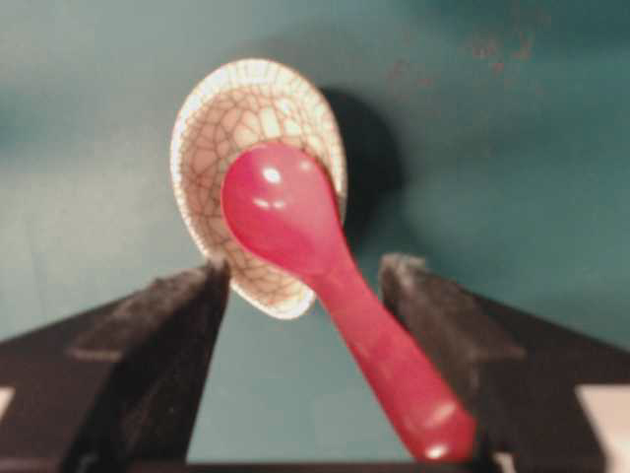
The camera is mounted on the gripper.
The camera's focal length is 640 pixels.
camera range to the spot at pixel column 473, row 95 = 22.9 cm
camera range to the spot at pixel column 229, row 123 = 23.2 cm
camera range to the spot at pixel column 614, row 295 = 21.5 cm
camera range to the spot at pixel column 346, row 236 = 24.1 cm
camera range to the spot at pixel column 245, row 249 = 23.6 cm
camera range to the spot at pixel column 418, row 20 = 23.4 cm
